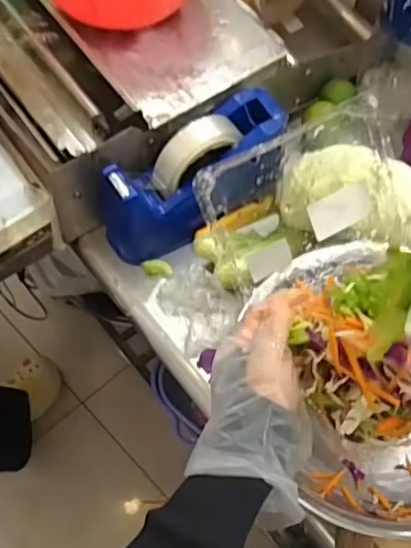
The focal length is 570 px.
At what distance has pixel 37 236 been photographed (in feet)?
2.034

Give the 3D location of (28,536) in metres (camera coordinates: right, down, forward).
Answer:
(-0.420, 0.625, 1.303)

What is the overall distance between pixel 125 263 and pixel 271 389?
12.32 inches

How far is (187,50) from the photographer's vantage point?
0.659 m

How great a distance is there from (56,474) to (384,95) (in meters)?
1.107

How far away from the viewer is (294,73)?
695mm

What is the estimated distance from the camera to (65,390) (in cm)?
142.1

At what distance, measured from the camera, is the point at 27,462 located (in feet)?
4.345

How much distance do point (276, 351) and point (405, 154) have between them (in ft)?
1.327

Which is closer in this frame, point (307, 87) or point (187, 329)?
point (187, 329)

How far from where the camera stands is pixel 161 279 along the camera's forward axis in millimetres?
623

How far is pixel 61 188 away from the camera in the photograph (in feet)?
1.950

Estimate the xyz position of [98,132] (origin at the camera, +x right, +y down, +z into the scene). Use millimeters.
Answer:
(-104, -136, 607)

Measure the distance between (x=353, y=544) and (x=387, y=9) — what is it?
1.806 ft

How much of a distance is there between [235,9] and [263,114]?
14.2 cm

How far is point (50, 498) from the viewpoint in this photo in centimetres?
134.0

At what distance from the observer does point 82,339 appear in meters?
1.457

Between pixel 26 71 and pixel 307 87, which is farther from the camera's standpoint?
pixel 307 87

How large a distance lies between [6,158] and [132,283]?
0.606ft

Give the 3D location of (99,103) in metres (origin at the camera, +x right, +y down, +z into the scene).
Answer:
(-0.104, -0.165, 0.615)
